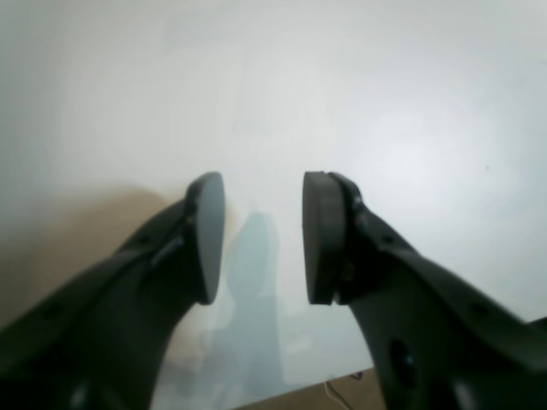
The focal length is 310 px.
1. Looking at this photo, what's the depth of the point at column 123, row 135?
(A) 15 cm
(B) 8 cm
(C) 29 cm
(A) 15 cm
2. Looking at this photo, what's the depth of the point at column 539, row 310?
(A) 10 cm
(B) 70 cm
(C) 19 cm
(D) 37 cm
(C) 19 cm
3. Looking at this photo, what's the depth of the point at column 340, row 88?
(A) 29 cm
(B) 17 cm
(B) 17 cm
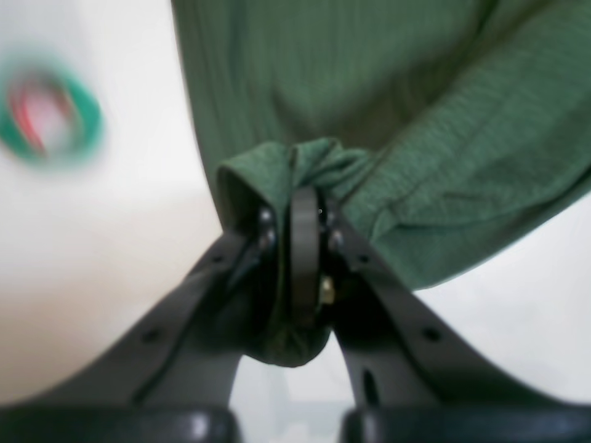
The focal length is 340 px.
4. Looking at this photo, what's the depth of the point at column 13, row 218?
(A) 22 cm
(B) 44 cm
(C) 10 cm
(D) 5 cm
(A) 22 cm
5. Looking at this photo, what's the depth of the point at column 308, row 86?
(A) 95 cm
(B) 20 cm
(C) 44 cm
(B) 20 cm
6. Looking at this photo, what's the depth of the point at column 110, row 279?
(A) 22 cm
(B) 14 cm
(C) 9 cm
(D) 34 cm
(A) 22 cm
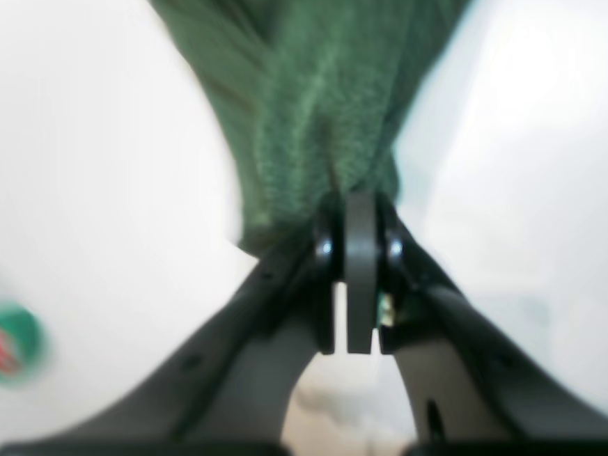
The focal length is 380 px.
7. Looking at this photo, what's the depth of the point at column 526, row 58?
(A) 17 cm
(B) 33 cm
(A) 17 cm
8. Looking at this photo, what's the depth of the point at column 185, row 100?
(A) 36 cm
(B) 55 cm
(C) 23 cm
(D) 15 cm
(C) 23 cm
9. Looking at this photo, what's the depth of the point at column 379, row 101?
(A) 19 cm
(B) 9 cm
(A) 19 cm
